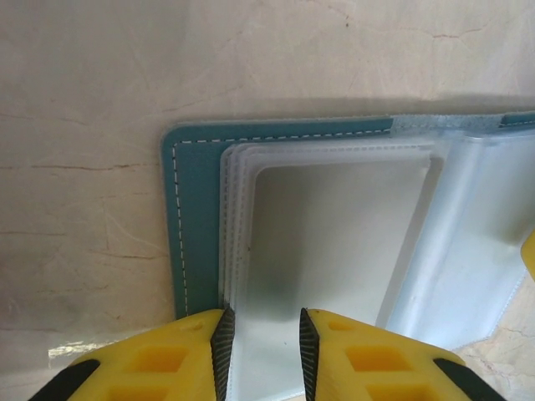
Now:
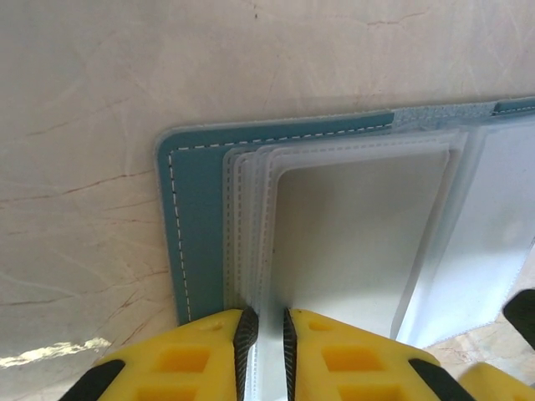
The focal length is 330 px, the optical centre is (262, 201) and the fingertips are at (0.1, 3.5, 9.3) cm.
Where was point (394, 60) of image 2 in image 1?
[452, 69]
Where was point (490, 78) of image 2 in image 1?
[531, 91]
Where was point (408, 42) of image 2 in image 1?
[465, 54]
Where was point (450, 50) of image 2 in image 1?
[501, 63]
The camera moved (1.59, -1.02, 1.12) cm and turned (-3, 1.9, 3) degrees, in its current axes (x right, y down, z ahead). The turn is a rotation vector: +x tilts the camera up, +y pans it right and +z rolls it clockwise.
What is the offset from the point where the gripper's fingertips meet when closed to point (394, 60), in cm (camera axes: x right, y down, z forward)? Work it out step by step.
Match in image 1: (452, 69)
Lens distortion: small
With the camera's turn undone = (452, 69) rotated by (3, -1.9, -3) degrees = (434, 42)
Parallax in x = 434 - 394 = 40 px
Pixels from centre = 434 - 262 = 172 px
Depth = (focal length × move right - pixels from centre × move ahead) / parallax = (330 × 1.59 - 172 × 1.12) / 40 = (524.7 - 192.64) / 40 = 332.06 / 40 = 8.3 cm
Right of the camera = (x - centre x) × depth / focal length = (394 - 262) × 8.3 / 330 = 3.3 cm
Down from the camera = (y - centre y) × depth / focal length = (60 - 201) × 8.3 / 330 = -3.5 cm
From the fingertips = (right, down, depth) - fingertips = (3.3, -3.5, 8.3) - (0.1, 3.5, 9.3) = (3.2, -7.0, -1.0) cm
Would the fingertips close on that exact spot? no
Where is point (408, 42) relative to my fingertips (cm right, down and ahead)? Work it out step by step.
Match in image 1: (465, 54)
Lens distortion: small
With the camera's turn undone = (465, 54) rotated by (3, -1.9, -3) degrees = (447, 26)
Parallax in x = 447 - 408 = 39 px
Pixels from centre = 447 - 262 = 185 px
Depth = (focal length × move right - pixels from centre × move ahead) / parallax = (330 × 1.59 - 185 × 1.12) / 39 = (524.7 - 207.2) / 39 = 317.5 / 39 = 8.1 cm
Right of the camera = (x - centre x) × depth / focal length = (408 - 262) × 8.1 / 330 = 3.6 cm
Down from the camera = (y - centre y) × depth / focal length = (42 - 201) × 8.1 / 330 = -3.9 cm
From the fingertips = (right, down, depth) - fingertips = (3.6, -3.9, 8.1) - (0.1, 3.5, 9.3) = (3.5, -7.4, -1.2) cm
Would the fingertips close on that exact spot? no
